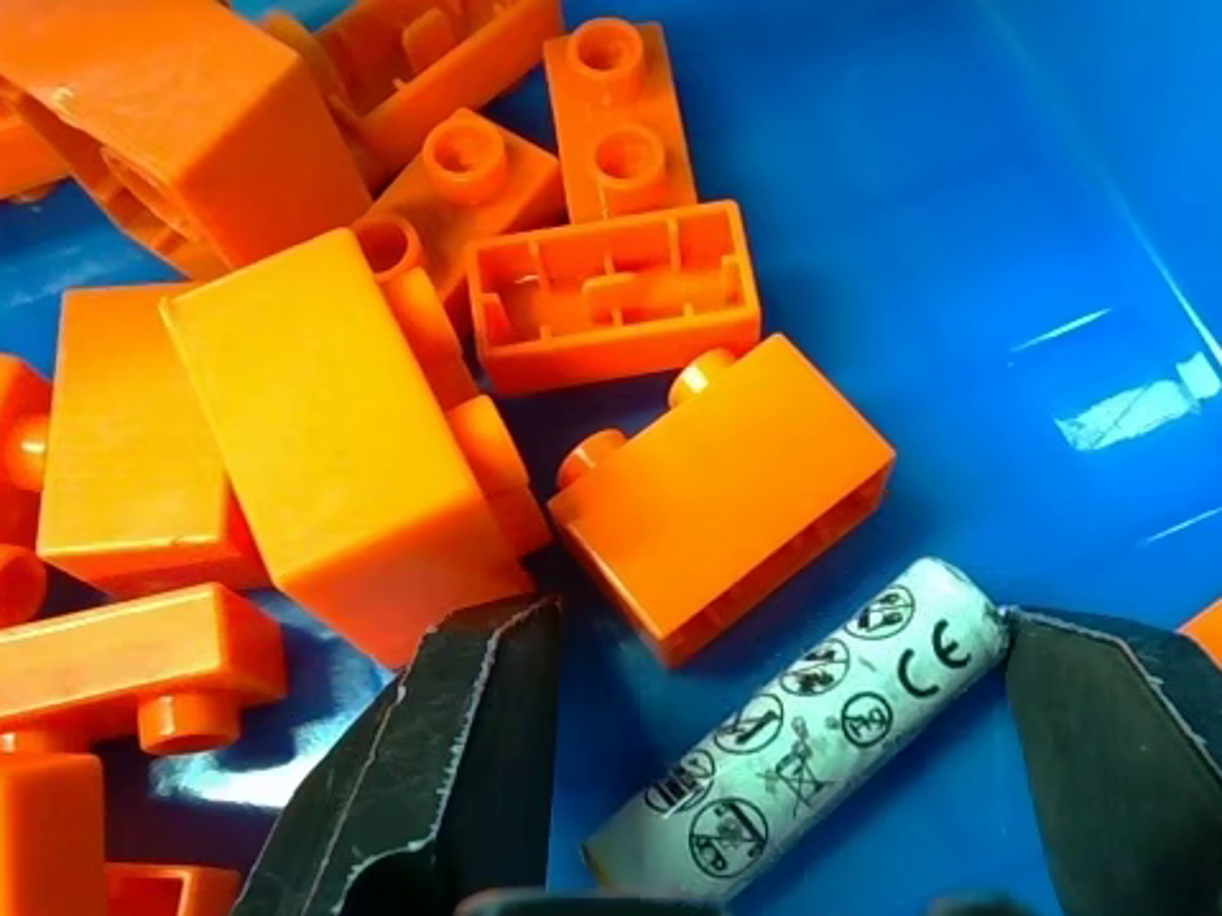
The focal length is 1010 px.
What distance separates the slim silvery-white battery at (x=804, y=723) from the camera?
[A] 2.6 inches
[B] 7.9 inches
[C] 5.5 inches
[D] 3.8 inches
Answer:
[D] 3.8 inches
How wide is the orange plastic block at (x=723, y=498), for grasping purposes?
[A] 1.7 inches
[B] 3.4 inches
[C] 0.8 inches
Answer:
[C] 0.8 inches
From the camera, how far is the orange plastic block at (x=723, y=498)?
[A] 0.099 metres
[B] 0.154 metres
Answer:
[A] 0.099 metres
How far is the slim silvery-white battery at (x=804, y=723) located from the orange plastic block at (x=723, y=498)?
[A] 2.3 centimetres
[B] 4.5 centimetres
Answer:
[A] 2.3 centimetres
